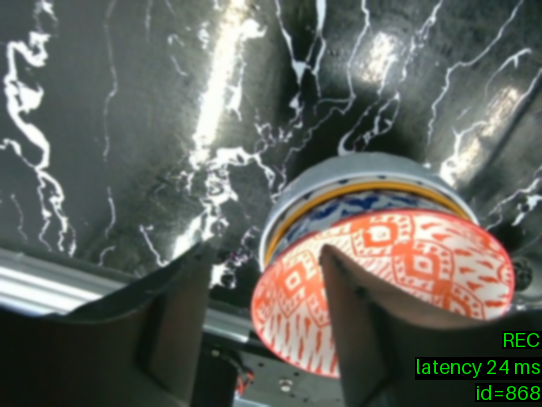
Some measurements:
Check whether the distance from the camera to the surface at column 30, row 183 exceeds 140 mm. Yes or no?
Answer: yes
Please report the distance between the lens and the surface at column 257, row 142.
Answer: 217 mm
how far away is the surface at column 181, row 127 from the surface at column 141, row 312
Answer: 167 mm
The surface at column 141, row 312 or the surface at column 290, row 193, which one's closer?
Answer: the surface at column 141, row 312
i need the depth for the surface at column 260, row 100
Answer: 202 mm
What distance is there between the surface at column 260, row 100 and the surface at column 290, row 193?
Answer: 66 mm
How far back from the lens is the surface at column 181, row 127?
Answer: 216 mm
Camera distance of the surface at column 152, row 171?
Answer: 237 mm
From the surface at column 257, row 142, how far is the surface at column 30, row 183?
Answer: 182 mm
